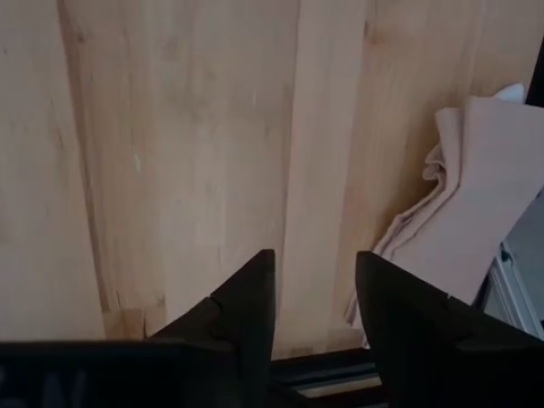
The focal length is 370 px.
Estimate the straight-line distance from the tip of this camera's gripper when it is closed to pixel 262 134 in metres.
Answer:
0.164

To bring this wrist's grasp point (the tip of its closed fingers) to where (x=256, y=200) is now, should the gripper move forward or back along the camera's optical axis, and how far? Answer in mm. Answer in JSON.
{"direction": "forward", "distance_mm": 164}

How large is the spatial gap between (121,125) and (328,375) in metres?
0.271

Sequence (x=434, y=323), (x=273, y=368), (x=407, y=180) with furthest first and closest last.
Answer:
(x=273, y=368)
(x=407, y=180)
(x=434, y=323)

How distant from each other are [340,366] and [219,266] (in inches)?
6.03

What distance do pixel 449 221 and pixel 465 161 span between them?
51 millimetres

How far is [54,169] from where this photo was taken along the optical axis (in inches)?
9.23

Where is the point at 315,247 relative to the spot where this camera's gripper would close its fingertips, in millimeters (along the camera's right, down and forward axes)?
(22, 15, 190)

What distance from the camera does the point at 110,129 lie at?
0.768ft

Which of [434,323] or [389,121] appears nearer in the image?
[434,323]

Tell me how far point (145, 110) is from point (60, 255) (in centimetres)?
11.6

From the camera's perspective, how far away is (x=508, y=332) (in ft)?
0.196

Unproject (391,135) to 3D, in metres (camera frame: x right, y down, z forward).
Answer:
(0.092, -0.053, 0.279)

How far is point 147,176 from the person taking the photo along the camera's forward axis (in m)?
0.249

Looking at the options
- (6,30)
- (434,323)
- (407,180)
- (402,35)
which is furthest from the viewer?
(407,180)

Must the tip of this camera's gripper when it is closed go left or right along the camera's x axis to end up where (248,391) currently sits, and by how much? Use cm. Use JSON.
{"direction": "left", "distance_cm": 1.8}

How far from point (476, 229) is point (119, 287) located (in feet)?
0.936

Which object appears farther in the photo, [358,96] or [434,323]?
[358,96]

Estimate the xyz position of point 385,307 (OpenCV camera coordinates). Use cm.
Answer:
(2.6, 2.4, 8.2)

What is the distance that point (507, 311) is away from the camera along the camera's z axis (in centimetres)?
32.5

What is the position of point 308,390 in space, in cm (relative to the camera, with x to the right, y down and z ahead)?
(3.4, 16.9, 32.9)

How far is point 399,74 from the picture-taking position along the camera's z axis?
264mm

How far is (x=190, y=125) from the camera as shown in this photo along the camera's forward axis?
0.801 ft

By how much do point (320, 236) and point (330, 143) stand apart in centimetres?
7.5

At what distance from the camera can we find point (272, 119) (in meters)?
0.255

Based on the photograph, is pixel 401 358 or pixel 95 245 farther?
pixel 95 245

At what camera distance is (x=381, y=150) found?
0.282 m
